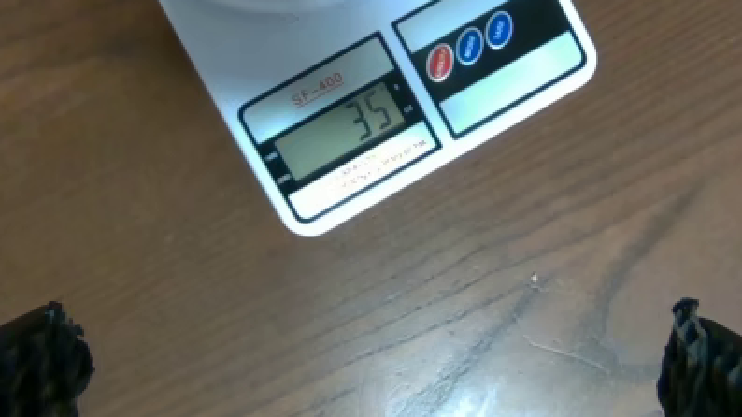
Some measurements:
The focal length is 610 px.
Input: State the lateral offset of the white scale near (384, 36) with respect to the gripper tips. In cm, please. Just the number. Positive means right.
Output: 0.2
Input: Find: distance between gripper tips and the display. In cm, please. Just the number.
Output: 16.2
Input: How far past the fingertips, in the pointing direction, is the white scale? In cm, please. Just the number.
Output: 17.3
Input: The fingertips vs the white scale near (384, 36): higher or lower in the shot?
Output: lower
